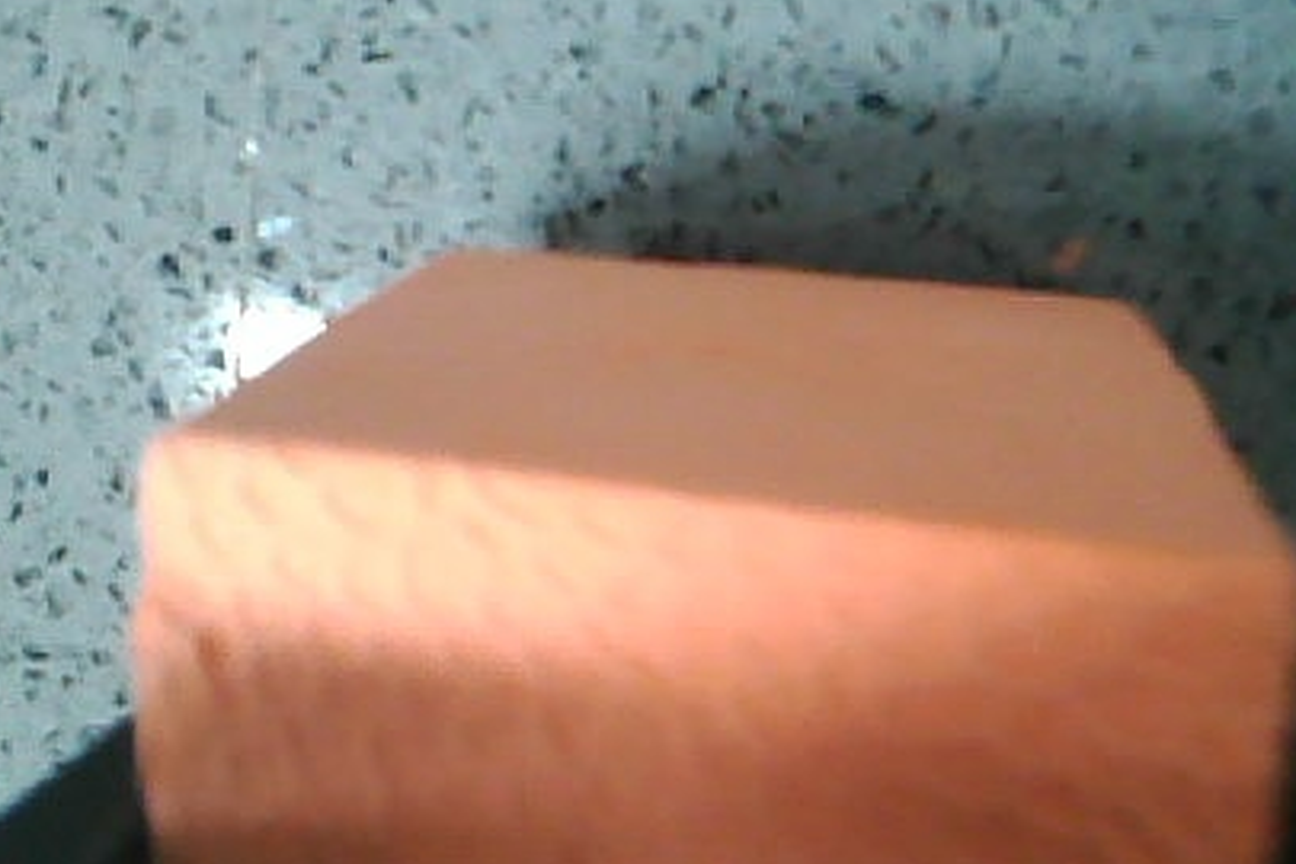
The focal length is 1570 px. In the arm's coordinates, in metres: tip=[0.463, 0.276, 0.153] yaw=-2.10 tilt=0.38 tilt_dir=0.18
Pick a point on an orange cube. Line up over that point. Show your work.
Orange cube: at (712, 641)
Spot straight below the gripper: (756, 715)
Error right in the image ≈ 0.005 m (as if seen from straight overhead; perspective puts the point's pixel left of the landing spot)
Error up in the image ≈ 0.015 m
Image right, in the arm's axes = (cos(yaw), sin(yaw)) = (cos(-2.10), sin(-2.10)) = (-0.505, -0.863)
Image up, in the arm's axes = (-sin(yaw), cos(yaw)) = (0.863, -0.505)
Move = error right · image right + error up · image up = 0.005 · (-0.505, -0.863) + 0.015 · (0.863, -0.505) = (0.010, -0.012) m
Target = tip + move = (0.463, 0.276) + (0.010, -0.012) = (0.473, 0.264) m
Length of the move = √(0.010² + (-0.012)²) = 0.016 m
Already lined up (within 0.02 m)? 0.016 < 0.02, so yes
